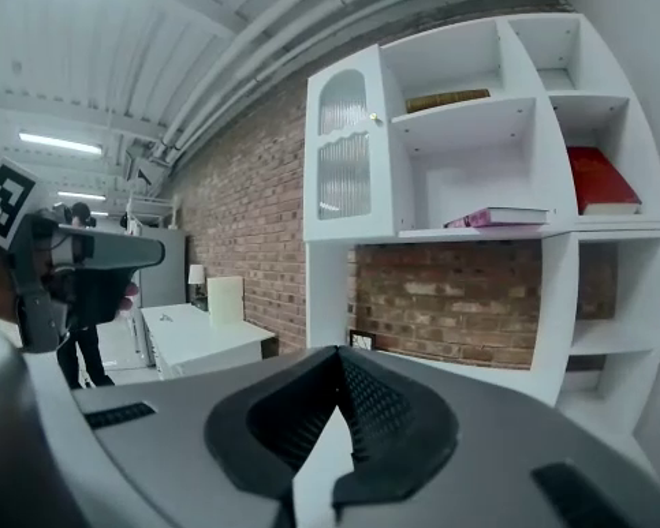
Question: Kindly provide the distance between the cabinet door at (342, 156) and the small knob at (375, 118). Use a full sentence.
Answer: In the real scene, the cabinet door at (342, 156) and the small knob at (375, 118) are separated by 14.4 centimetres, point to point.

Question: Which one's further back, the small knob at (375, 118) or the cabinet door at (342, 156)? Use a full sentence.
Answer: Ranking the small knob at (375, 118) and the cabinet door at (342, 156) by depth, the farther comes out as the cabinet door.

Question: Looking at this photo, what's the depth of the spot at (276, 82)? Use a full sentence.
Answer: The z-distance from the camera to the spot at (276, 82) is 124.0 centimetres.

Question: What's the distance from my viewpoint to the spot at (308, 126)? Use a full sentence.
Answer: Measured from the camera, the spot at (308, 126) is 63.0 centimetres away.

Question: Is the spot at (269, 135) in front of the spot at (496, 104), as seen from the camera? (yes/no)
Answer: No.

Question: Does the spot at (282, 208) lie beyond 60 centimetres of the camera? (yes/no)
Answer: Yes.

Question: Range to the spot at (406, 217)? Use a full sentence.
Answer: From the viewpoint of this photo, the spot at (406, 217) is 57.2 centimetres away.

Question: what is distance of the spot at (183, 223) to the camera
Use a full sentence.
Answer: Seen from the camera, the spot at (183, 223) lies at a depth of 231.9 centimetres.

